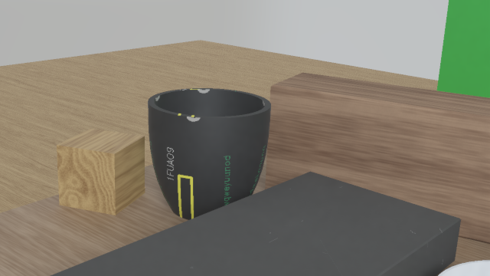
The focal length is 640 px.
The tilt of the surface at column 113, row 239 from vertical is 90 degrees.
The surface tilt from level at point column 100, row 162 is 90 degrees.
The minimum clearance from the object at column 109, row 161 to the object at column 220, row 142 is 12 mm.
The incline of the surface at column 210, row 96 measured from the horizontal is 90 degrees.
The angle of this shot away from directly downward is 73 degrees.
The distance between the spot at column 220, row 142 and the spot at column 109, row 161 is 78 mm.
